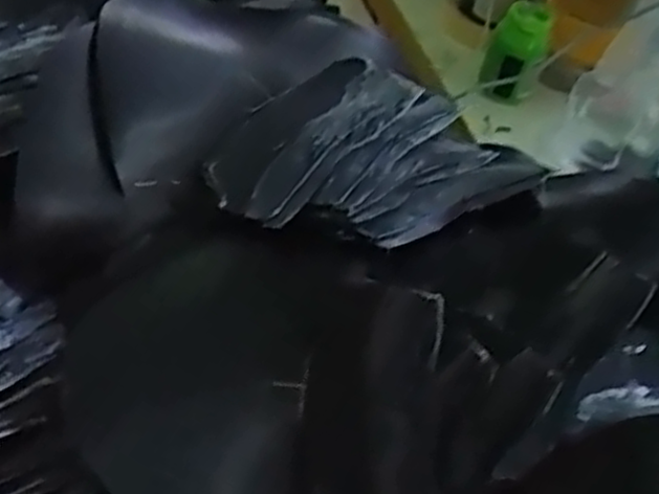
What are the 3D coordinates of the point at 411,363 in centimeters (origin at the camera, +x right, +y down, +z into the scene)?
(3.8, 5.4, 38.1)

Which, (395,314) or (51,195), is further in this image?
(51,195)

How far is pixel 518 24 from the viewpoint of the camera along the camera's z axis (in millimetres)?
653

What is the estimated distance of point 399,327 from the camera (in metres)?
0.385

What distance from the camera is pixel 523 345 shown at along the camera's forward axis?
0.377 m

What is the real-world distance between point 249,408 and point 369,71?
0.672 ft

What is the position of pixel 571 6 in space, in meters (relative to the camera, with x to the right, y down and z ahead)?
(0.200, -0.199, 0.686)

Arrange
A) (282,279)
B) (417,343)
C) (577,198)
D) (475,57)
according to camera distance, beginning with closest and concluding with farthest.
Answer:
(417,343) → (282,279) → (577,198) → (475,57)

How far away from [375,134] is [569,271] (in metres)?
0.126

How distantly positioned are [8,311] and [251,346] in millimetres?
136

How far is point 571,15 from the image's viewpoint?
2.254ft

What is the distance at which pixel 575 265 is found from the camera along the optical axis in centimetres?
40.1

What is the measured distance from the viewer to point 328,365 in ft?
1.328

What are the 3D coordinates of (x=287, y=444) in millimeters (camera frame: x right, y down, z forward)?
(-21, 99, 410)

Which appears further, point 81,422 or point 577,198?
point 577,198

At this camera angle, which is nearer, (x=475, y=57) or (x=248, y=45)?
(x=248, y=45)

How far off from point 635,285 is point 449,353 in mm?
88

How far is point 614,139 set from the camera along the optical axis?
63.9 centimetres

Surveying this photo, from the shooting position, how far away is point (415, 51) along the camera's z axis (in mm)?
799

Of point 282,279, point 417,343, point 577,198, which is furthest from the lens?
point 577,198

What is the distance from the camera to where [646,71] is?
0.593 m

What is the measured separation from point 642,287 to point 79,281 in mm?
293

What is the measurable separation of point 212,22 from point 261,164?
121 millimetres
